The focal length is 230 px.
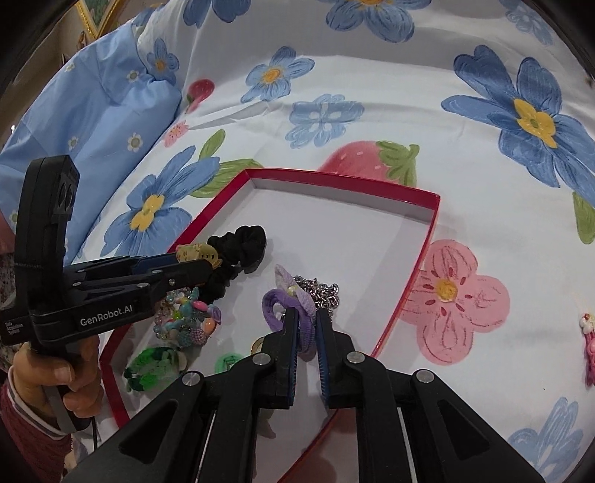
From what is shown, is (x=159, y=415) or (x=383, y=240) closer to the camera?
(x=159, y=415)

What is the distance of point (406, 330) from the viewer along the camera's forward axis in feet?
0.394

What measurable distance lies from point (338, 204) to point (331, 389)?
6.24 inches

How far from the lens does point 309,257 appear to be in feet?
0.574

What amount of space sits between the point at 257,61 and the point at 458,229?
44.9cm

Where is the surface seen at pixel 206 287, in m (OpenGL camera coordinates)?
(-0.078, -0.026, -0.174)

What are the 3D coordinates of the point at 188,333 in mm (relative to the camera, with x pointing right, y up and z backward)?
(-92, -64, -162)

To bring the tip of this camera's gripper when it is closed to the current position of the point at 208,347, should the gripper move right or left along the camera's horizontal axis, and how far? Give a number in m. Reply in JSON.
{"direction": "left", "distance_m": 0.074}

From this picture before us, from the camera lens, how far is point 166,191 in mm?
316

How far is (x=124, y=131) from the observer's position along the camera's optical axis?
38.2 centimetres

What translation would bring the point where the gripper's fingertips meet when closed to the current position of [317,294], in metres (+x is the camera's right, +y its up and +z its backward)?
(0.009, 0.011, -0.019)

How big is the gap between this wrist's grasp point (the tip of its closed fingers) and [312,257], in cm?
5.7

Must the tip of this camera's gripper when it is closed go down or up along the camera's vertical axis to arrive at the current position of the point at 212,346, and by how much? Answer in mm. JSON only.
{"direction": "down", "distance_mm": 34}

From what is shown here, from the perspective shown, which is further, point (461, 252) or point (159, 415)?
point (461, 252)

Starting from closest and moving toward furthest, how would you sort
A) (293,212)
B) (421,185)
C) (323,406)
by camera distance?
(323,406), (421,185), (293,212)

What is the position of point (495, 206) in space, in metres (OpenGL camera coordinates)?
(0.153, 0.039, -0.131)

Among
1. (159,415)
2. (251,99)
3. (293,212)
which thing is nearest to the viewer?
(159,415)

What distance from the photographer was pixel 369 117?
0.230 meters

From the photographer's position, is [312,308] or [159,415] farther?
[312,308]

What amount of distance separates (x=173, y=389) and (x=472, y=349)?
0.482 feet

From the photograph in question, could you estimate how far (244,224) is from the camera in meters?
0.226

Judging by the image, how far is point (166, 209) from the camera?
287 millimetres

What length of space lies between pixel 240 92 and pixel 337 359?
46.6 centimetres

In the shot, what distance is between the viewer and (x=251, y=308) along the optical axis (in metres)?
0.167

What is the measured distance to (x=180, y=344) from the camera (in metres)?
0.158

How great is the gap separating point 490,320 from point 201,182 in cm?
34.6

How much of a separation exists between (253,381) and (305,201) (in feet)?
0.576
